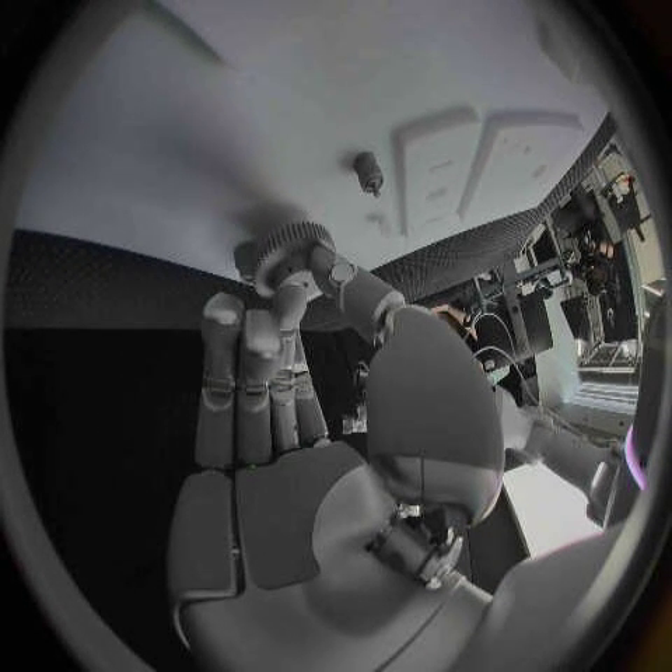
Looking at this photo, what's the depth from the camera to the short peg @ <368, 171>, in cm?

That's 8.5 cm.

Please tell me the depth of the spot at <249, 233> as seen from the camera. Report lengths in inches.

Roughly 4.7 in from the viewpoint.

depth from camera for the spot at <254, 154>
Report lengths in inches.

2.8 in, roughly.

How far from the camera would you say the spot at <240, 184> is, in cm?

Estimated at 8.3 cm.

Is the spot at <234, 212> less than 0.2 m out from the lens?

yes

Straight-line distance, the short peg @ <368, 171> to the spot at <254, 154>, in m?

I get 0.059 m.

